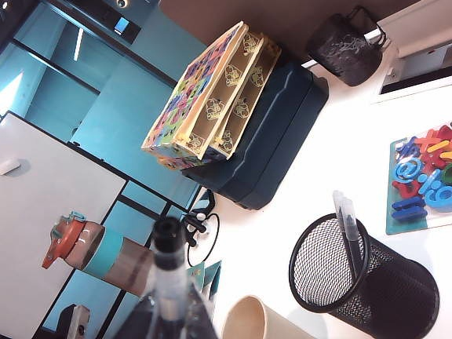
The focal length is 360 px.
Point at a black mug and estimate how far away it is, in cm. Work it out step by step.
Position in the image: (340, 48)
Edge pixels: (326, 20), (375, 70)
Size in pixels = √((375 − 326)² + (70 − 20)²) = 70 px
Physical size ≈ 11.3 cm
Depth = focal length × physical size / size in pixels = 360 × 11.3 / 70 = 58.1 cm
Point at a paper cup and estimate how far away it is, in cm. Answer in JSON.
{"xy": [250, 319], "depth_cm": 40.3}
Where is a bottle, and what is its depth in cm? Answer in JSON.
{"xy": [92, 248], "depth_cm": 74.6}
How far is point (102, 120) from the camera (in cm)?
317.2
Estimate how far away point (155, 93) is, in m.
3.344
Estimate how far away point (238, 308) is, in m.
0.400
